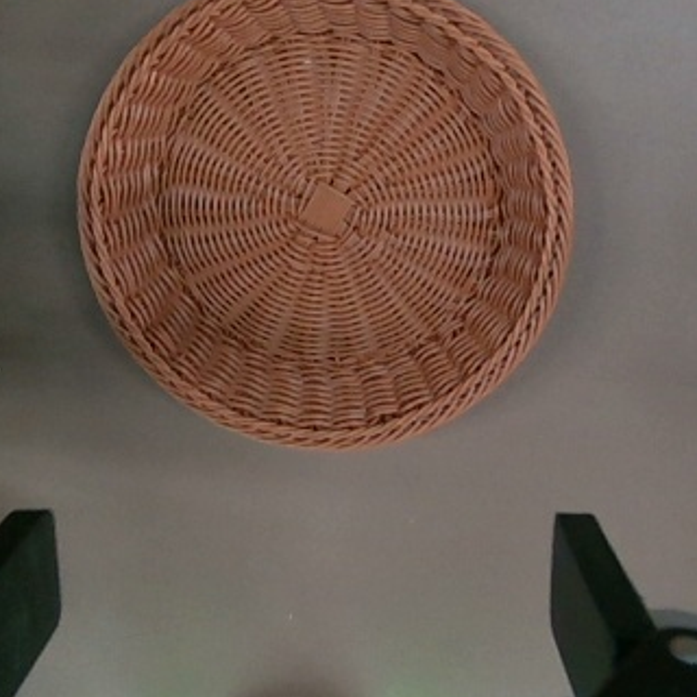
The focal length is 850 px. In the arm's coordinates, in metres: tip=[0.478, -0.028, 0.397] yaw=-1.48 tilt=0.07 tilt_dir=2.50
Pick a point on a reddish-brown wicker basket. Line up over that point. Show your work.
Reddish-brown wicker basket: at (325, 201)
Going straight down, the gripper lands at: (379, 207)
Offset right in the picture ≈ -0.035 m
Offset up in the picture ≈ 0.004 m
Picture right, in the arm's axes = (cos(yaw), sin(yaw)) = (cos(-1.48), sin(-1.48)) = (0.091, -0.996)
Picture up, in the arm's axes = (-sin(yaw), cos(yaw)) = (0.996, 0.091)
Move = offset right × picture right + offset up × picture up = -0.035 × (0.091, -0.996) + 0.004 × (0.996, 0.091) = (0.001, 0.035) m
Goal = tip + move = (0.478, -0.028) + (0.001, 0.035) = (0.479, 0.007) m
Length of the move = √(0.001² + 0.035²) = 0.035 m
Lined up before moving (within 0.02 m)? 0.035 ≥ 0.02, so no
